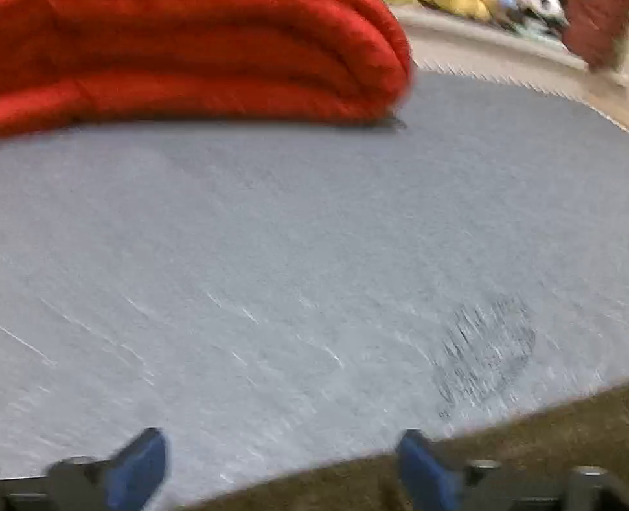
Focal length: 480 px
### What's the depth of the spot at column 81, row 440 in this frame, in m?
0.202 m

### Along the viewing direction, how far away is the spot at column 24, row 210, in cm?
38.3 cm

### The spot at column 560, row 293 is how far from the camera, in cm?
37.3 cm

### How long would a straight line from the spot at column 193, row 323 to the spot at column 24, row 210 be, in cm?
22.9 cm

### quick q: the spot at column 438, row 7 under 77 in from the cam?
yep

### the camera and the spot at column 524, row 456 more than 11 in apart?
nope

